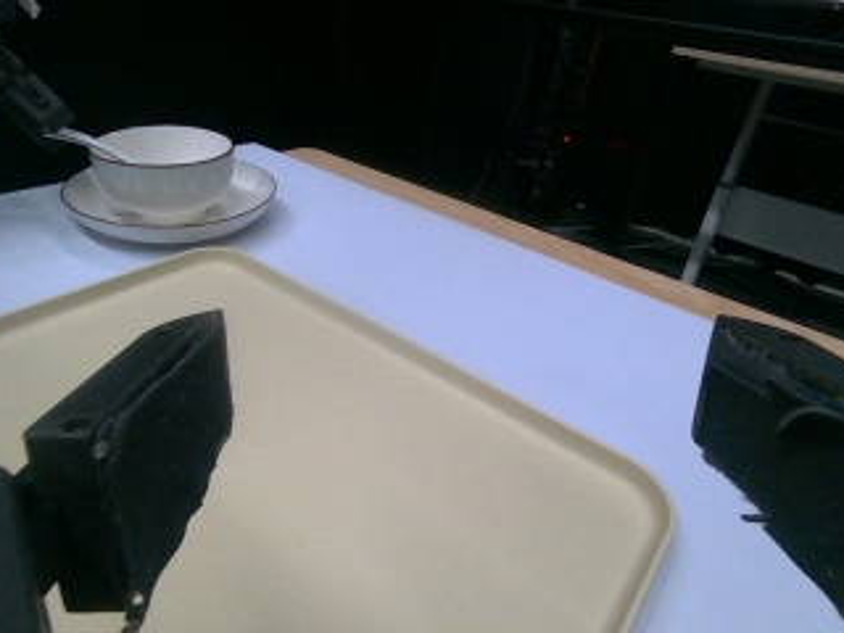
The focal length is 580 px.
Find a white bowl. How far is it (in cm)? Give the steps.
Position in the image: (170, 183)
Edges: (96, 174), (230, 174)
Span in pixels = 230 - 96 = 134 px
Real span: about 10.2 cm
Distance = focal length * real span / span in pixels = 580 * 10.2 / 134 = 44.1 cm
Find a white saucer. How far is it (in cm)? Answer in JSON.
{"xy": [249, 196], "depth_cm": 53.1}
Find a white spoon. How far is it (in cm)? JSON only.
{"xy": [67, 135], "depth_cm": 43.5}
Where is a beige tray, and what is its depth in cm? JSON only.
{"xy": [415, 510], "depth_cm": 27.1}
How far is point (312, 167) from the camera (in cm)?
67.3
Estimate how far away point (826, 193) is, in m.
1.64
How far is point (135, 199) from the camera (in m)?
0.45
